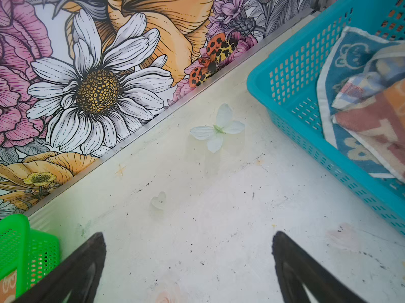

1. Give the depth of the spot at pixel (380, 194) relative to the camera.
approx. 17.3 cm
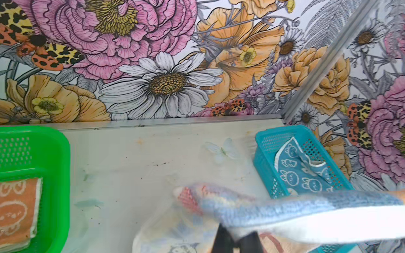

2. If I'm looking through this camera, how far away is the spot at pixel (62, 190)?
approx. 44.3 cm
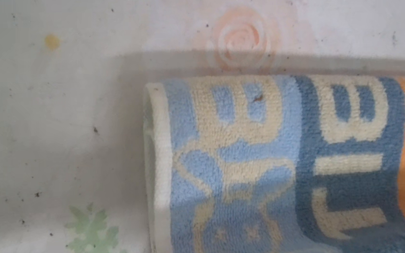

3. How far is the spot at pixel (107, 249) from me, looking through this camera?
approx. 14.3 cm
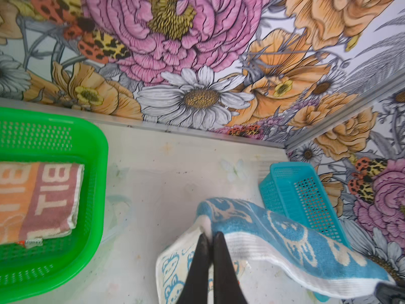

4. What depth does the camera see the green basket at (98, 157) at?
approx. 34.4 cm
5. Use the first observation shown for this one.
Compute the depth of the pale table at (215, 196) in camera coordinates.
approx. 31.9 cm
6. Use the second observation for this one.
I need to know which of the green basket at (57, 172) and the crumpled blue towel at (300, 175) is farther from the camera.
the crumpled blue towel
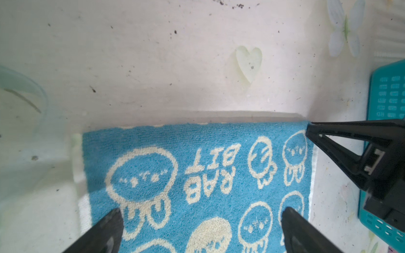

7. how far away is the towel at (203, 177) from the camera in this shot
approx. 15.0 cm
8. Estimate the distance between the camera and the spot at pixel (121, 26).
approx. 11.1 cm
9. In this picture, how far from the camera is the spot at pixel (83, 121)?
approx. 10.8 cm
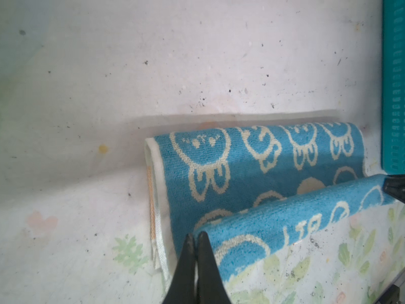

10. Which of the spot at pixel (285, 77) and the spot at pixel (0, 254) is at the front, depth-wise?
the spot at pixel (0, 254)
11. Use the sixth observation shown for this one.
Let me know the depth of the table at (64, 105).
approx. 11.0 cm
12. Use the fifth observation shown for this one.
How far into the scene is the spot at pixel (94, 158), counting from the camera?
approx. 11.2 cm
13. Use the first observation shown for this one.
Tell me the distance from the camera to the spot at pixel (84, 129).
approx. 38.4 cm
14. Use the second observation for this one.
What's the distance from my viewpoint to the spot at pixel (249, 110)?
approx. 88.2 cm
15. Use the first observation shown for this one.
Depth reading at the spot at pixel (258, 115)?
approx. 35.8 cm
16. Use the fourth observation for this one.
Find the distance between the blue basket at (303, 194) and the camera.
approx. 67.9 cm
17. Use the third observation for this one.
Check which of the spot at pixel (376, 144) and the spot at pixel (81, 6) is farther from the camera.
the spot at pixel (376, 144)
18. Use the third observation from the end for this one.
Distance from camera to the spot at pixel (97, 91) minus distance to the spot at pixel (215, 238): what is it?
approx. 34.7 cm
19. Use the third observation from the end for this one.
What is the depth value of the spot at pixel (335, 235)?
approx. 58.4 cm
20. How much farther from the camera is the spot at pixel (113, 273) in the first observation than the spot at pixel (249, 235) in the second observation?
23.4 cm
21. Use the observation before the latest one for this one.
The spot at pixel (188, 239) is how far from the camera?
approx. 15.0 cm
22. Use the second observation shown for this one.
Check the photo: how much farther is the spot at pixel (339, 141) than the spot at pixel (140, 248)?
approx. 26.0 cm
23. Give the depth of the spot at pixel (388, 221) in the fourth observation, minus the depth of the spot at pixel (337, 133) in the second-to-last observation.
35.4 cm
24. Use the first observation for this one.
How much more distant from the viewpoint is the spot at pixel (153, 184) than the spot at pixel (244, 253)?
approx. 9.0 cm
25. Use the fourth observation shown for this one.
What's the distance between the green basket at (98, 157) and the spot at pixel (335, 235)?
approx. 75.8 cm
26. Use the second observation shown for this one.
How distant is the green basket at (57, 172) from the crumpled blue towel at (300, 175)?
approx. 66.8 cm
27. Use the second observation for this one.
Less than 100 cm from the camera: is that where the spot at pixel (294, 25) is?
yes
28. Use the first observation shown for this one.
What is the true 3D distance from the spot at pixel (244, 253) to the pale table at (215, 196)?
approx. 9.3 cm
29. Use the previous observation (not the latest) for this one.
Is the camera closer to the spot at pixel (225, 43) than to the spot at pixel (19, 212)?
no
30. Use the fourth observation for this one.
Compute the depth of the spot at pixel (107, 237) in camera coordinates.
approx. 37.5 cm
